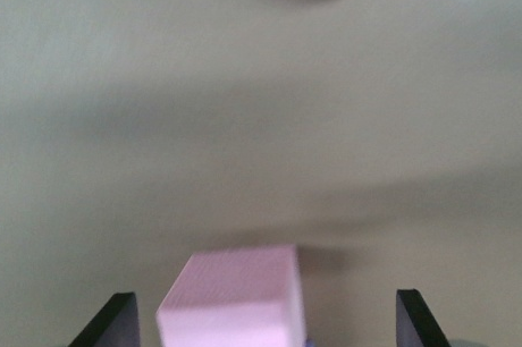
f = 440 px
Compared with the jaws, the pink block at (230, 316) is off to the left.
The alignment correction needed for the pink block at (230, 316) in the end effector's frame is 1.9 cm to the left and 2.4 cm down.
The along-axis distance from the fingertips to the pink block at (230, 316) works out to 2.8 cm.
